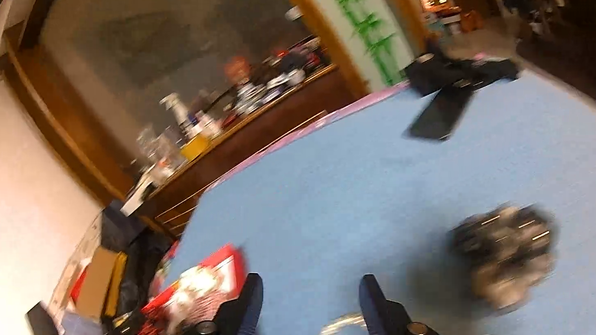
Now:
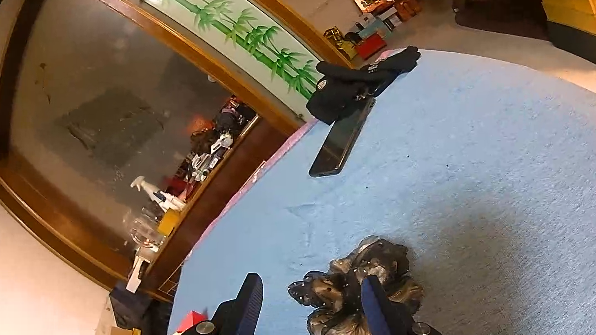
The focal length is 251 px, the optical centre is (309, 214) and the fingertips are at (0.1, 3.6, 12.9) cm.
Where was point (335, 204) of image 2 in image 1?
[440, 169]
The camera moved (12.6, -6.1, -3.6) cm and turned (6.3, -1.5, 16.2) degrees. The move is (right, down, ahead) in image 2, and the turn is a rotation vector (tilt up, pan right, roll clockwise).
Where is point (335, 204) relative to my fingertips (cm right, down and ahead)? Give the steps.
Same point in image 1: (440, 169)
Lens distortion: too large to triangulate
Estimated depth ≈ 31.9 cm
Right of the camera = (x - centre x) × depth / focal length = (335 - 309) × 31.9 / 251 = 3.3 cm
Down from the camera = (y - centre y) × depth / focal length = (204 - 214) × 31.9 / 251 = -1.3 cm
Offset = (right, down, depth) - fingertips = (3.3, -1.3, 31.9) - (0.1, 3.6, 12.9) = (3.2, -4.9, 19.0) cm
Between the fingers? no
